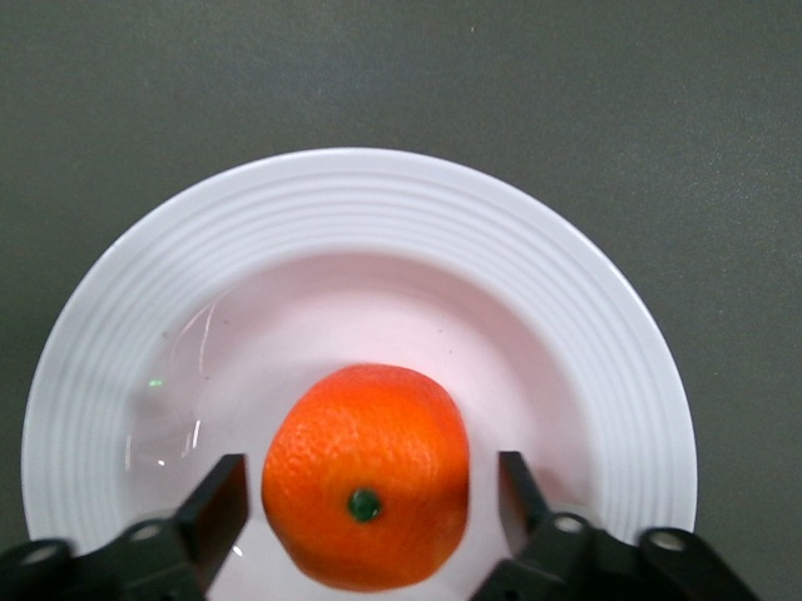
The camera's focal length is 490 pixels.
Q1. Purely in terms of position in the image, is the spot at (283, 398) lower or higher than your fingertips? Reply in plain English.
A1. In the image, the spot at (283, 398) appears higher than the fingertips.

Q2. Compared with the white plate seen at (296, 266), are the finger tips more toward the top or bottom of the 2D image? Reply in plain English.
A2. The finger tips are closer to the bottom edge than the white plate seen at (296, 266).

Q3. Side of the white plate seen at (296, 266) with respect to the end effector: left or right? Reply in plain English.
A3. To line up with the white plate seen at (296, 266), the gripper must shift left.

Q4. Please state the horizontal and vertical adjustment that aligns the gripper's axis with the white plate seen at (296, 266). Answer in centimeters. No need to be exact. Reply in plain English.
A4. The alignment correction needed for the white plate seen at (296, 266) in the gripper's frame is 3 cm left and 8 cm up.

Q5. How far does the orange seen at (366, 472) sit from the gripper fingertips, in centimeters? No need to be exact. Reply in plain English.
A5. The gap from the gripper tips to the orange seen at (366, 472) is around 4 cm.

